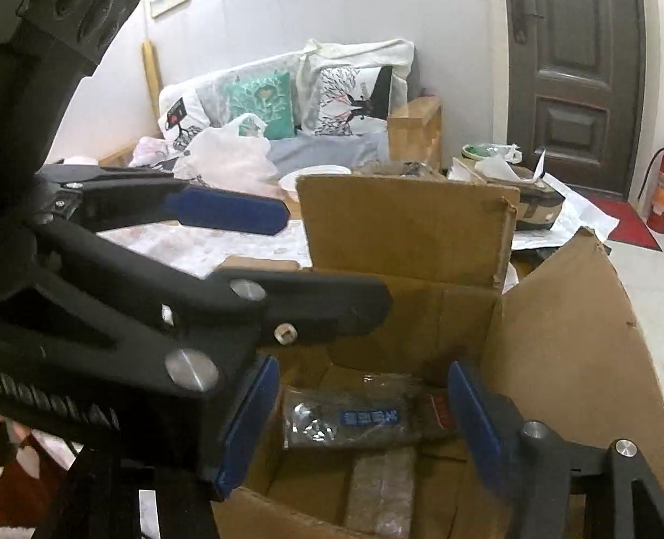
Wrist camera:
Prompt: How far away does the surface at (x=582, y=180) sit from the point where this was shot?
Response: Judging by eye, the surface at (x=582, y=180) is 64.3 inches from the camera.

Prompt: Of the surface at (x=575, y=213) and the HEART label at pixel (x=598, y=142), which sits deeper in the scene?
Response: I don't see a HEART label.

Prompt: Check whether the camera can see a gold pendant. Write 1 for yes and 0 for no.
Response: 0

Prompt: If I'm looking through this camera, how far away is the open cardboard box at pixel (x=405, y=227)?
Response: Judging by eye, the open cardboard box at pixel (x=405, y=227) is 7.8 inches from the camera.

